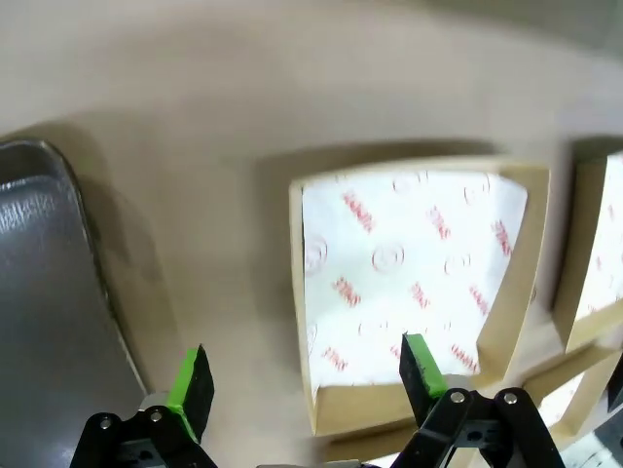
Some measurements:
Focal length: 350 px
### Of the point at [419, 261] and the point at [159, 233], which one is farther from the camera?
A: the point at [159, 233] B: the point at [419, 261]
B

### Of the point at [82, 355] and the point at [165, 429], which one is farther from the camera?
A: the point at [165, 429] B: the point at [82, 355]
B

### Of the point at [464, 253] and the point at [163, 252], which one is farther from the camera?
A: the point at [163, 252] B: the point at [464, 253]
B

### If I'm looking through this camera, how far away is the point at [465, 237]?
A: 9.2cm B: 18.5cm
B

